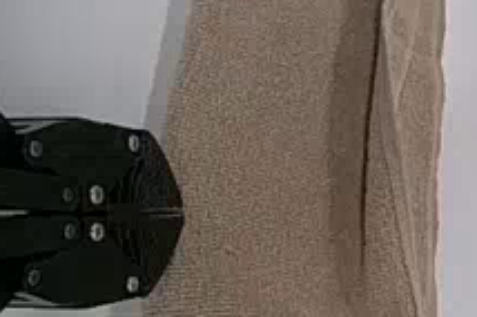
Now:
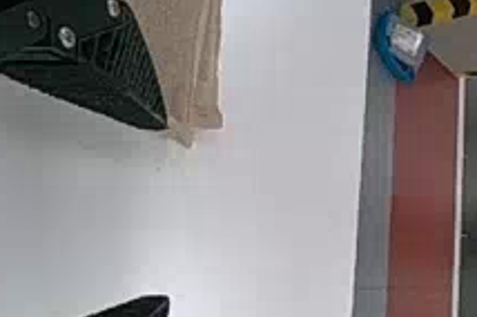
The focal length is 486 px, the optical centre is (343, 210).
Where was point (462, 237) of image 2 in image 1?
out of view
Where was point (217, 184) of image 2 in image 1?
out of view
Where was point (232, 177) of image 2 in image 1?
out of view
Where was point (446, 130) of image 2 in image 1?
out of view
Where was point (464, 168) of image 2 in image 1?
out of view
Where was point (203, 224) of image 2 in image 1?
out of view
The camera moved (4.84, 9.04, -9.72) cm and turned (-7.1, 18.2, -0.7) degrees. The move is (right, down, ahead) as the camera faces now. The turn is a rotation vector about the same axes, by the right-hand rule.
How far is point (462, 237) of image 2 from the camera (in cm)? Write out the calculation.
Match in image 1: out of view, so can't triangulate
Estimated depth ≈ 316.7 cm
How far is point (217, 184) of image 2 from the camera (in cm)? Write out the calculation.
Match in image 1: out of view, so can't triangulate
Estimated depth ≈ 38.9 cm
